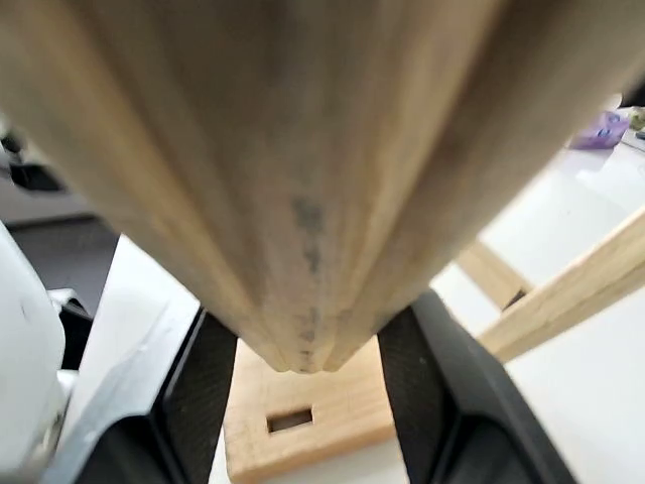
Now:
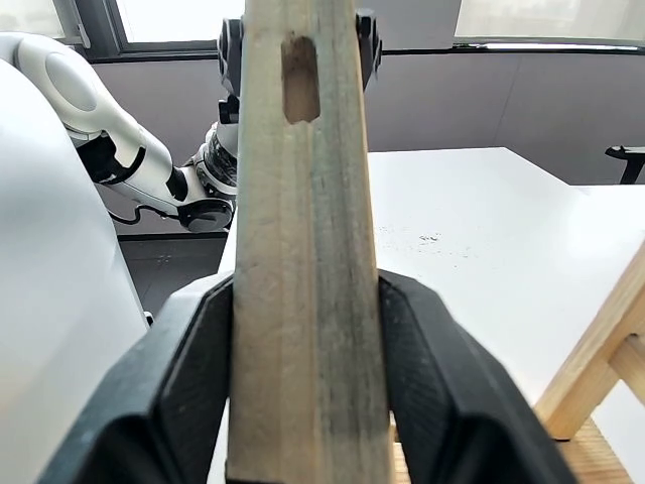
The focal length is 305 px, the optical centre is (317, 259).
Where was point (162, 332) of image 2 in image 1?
on the gripper
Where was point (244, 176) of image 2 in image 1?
moved
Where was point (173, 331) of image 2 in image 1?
on the gripper
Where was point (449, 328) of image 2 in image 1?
on the gripper
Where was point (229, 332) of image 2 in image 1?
on the gripper
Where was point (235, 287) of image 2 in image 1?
on the gripper
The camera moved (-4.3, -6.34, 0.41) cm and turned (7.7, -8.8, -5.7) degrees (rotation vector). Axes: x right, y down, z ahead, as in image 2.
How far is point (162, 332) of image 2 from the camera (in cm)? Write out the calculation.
Same point in image 1: it moves with the camera, so can't triangulate
Depth ≈ 6.5 cm
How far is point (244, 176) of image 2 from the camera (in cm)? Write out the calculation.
Same point in image 1: it moved, so can't triangulate
Depth ≈ 9.6 cm
